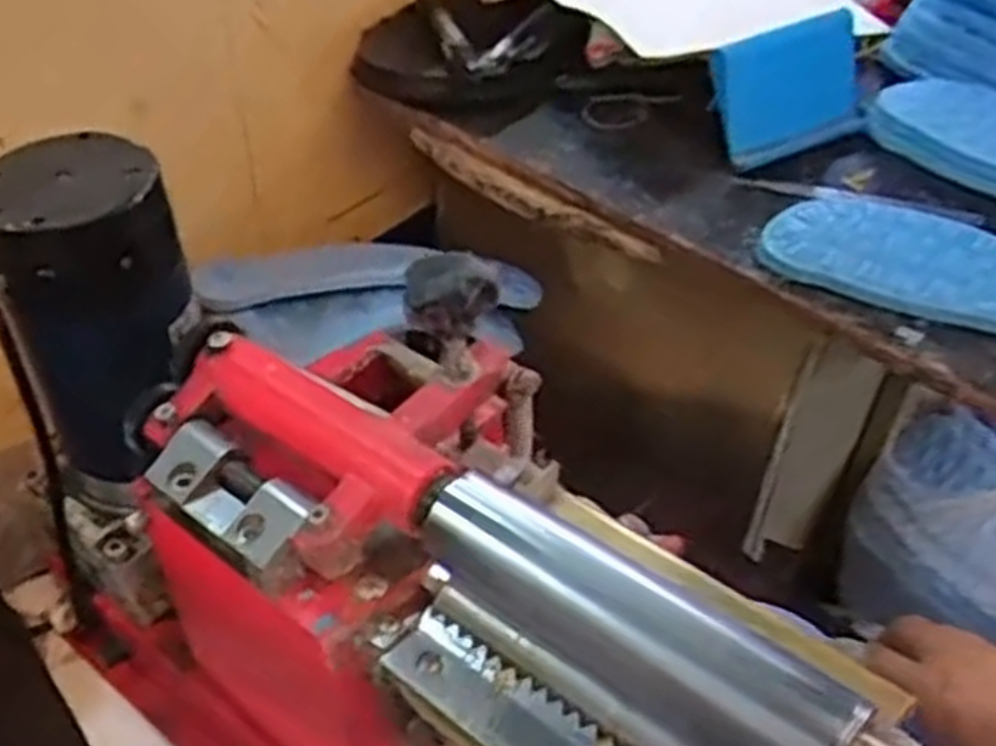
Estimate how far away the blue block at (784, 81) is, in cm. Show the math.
Edge pixels: (713, 106), (856, 62)
Actual size ≈ 9.6 cm
Apparent size = √((856 - 713)² + (106 - 62)²) = 150 px
Focal length ≈ 1020 px
Depth = focal length × actual size / apparent size = 1020 × 9.6 / 150 = 65.3 cm
